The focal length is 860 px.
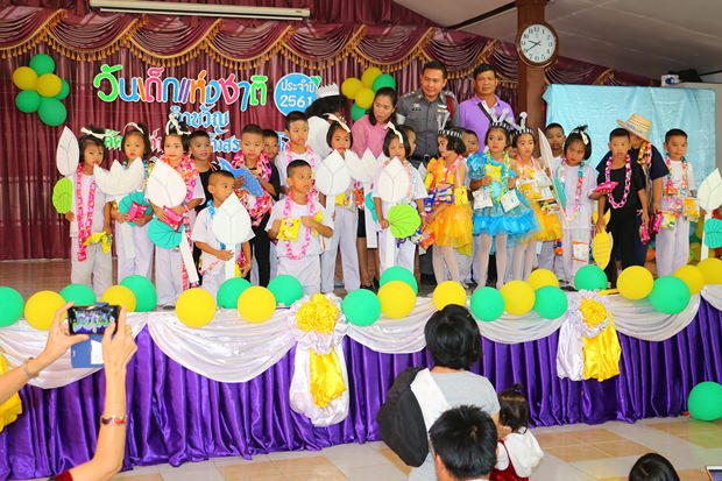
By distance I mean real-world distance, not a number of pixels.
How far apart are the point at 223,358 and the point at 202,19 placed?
5.93 meters

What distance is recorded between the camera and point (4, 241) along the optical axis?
348 inches

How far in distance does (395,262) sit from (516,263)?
82 cm

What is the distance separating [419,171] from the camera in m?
5.58

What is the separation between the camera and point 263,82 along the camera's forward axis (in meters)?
9.24

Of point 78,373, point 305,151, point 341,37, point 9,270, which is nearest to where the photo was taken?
point 78,373

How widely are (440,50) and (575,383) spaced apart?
5.91 meters

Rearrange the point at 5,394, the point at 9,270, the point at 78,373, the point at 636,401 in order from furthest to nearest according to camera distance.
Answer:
1. the point at 9,270
2. the point at 636,401
3. the point at 78,373
4. the point at 5,394

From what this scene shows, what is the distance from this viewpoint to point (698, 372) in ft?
15.1

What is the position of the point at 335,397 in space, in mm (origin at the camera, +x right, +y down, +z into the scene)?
(-113, 711, 3896)

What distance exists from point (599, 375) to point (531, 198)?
149cm

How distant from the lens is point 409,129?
216 inches

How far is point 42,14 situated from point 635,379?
6.67m

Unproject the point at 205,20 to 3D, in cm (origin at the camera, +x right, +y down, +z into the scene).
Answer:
(-161, -228, 893)

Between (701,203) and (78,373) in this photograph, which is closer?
(78,373)

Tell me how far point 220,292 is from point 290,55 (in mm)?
5747

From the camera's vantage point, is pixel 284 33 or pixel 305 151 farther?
pixel 284 33

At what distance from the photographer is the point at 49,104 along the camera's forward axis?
8562mm

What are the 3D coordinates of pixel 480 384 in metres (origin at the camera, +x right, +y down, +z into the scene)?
(0.32, 0.39, 2.34)

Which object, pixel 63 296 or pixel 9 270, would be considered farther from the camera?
pixel 9 270

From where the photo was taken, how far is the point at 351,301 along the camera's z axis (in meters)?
3.91

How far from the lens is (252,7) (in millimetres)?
8961

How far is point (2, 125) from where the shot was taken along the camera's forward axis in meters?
8.73
